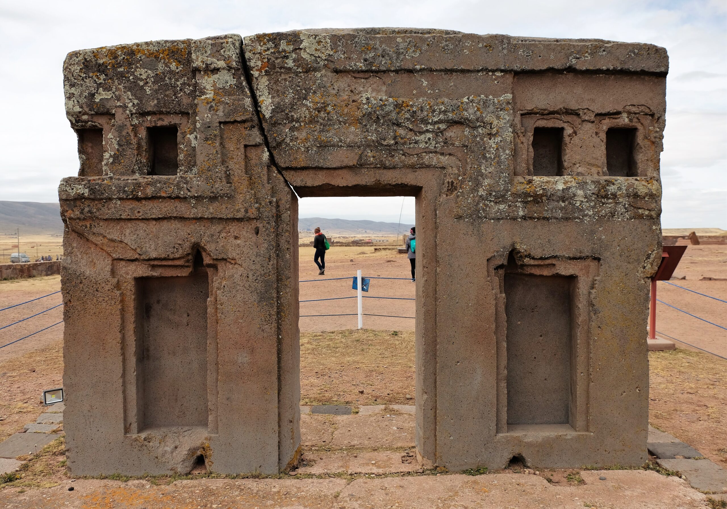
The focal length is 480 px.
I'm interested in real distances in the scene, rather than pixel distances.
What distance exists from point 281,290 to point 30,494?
2398 mm

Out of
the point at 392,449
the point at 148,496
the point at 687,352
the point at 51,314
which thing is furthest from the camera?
the point at 51,314

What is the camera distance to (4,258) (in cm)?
2780

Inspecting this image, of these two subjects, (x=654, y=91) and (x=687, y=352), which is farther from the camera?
(x=687, y=352)

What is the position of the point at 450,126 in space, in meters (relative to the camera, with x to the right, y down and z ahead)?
(0.69, -1.03, 3.81)

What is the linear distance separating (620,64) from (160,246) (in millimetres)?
3990

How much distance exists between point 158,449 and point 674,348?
7.83 m

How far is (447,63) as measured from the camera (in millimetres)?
3783

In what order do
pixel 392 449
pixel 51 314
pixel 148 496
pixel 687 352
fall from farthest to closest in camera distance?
pixel 51 314 → pixel 687 352 → pixel 392 449 → pixel 148 496

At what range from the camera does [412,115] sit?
379cm

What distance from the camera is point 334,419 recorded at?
5.34 m

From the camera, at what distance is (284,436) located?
3.95 m

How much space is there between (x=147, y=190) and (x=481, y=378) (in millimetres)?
3090

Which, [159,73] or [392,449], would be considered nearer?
[159,73]

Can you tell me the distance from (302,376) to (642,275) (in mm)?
4593

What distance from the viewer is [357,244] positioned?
41.7 m

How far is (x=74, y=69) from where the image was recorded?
12.7 ft

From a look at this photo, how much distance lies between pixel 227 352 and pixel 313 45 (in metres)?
2.56

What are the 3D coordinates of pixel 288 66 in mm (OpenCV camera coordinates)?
(-598, -1489, 3783)

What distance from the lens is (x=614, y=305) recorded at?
12.8ft

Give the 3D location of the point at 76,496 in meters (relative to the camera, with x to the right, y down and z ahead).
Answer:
(-2.17, 1.82, 3.60)

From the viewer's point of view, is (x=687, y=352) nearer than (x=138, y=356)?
No

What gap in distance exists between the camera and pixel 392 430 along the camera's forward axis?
16.5 feet
